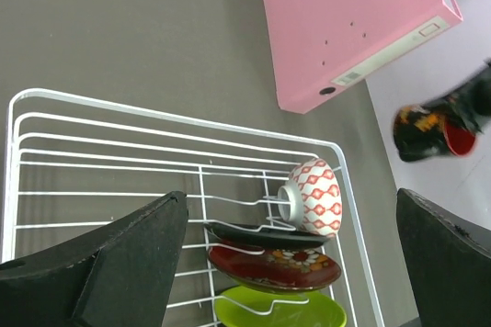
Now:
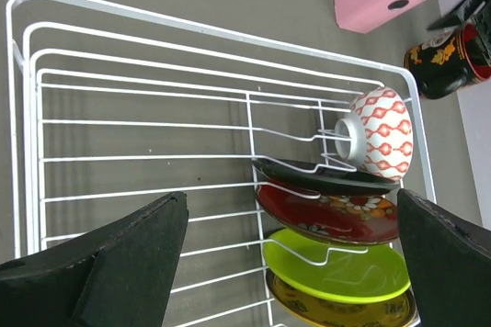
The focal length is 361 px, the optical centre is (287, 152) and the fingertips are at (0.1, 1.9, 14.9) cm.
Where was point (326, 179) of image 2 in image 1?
[270, 235]
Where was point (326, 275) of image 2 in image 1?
[271, 323]
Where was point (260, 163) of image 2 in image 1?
[211, 225]
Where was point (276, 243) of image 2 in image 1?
[226, 299]
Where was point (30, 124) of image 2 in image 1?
[11, 195]
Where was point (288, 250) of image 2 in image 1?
[237, 304]
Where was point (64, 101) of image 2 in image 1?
[38, 176]
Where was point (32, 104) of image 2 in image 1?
[13, 178]
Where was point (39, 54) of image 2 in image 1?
[23, 137]
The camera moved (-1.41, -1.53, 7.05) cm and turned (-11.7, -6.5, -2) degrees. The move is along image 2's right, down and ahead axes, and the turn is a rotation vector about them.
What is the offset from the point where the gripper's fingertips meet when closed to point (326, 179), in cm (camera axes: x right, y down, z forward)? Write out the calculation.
Match in image 1: (270, 235)
Lens distortion: small
Corrected for the turn = (270, 235) rotated by (11.7, 6.5, 2) degrees = (309, 160)
Disparity in y = 160 − 179 = -19 px
Pixels from centre = 160 − 152 = 8 px
Depth = (focal length × move down − pixels from centre × move ahead) ÷ disparity = (361 × (-1.53) − 8 × 7.05) ÷ (-19) = (-552.33 − 56.4) ÷ (-19) = -608.73 ÷ (-19) = 32.0 cm
Right of the camera = (x − centre x) × depth ÷ focal length = (326 − 287) × 32.0 ÷ 361 = 3.5 cm
Down from the camera = (y − centre y) × depth ÷ focal length = (179 − 152) × 32.0 ÷ 361 = 2.4 cm
From the fingertips = (right, down, depth) − fingertips = (3.5, 2.4, 32.0) − (0.1, 1.9, 14.9) = (3.4, 0.5, 17.1) cm
Would closing now pinch that exact spot? no
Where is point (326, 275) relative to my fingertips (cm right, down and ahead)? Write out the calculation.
Match in image 1: (271, 323)
Lens distortion: small
Corrected for the turn = (271, 323) rotated by (11.7, 6.5, 2) degrees = (307, 240)
Disparity in y = 240 − 275 = -35 px
Pixels from centre = 240 − 152 = 88 px
Depth = (focal length × move down − pixels from centre × move ahead) ÷ disparity = (361 × (-1.53) − 88 × 7.05) ÷ (-35) = (-552.33 − 620.4) ÷ (-35) = -1172.73 ÷ (-35) = 33.5 cm
Right of the camera = (x − centre x) × depth ÷ focal length = (326 − 287) × 33.5 ÷ 361 = 3.6 cm
Down from the camera = (y − centre y) × depth ÷ focal length = (275 − 152) × 33.5 ÷ 361 = 11.4 cm
From the fingertips = (right, down, depth) − fingertips = (3.6, 11.4, 33.5) − (0.1, 1.9, 14.9) = (3.5, 9.5, 18.6) cm
Would closing now pinch that exact spot? no
